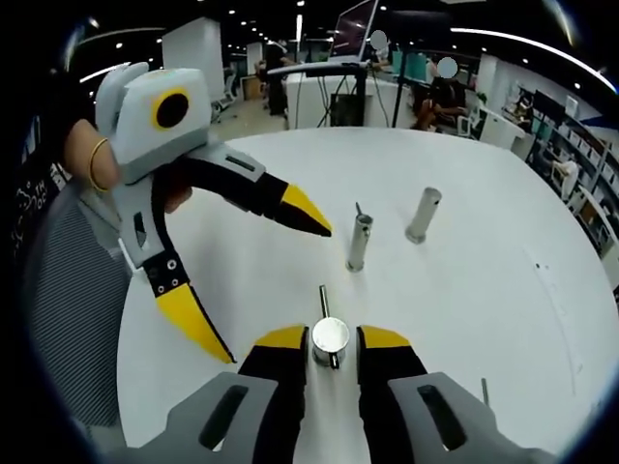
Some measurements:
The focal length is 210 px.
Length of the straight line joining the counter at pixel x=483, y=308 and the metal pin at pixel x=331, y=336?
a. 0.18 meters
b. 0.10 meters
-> a.
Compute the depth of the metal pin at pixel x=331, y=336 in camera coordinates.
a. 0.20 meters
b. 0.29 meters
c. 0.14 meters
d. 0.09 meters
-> d.
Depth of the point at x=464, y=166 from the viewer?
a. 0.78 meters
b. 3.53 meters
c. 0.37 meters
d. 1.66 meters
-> c.
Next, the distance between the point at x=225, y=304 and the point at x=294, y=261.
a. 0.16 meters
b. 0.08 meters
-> b.
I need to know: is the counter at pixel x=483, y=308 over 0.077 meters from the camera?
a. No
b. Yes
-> b.
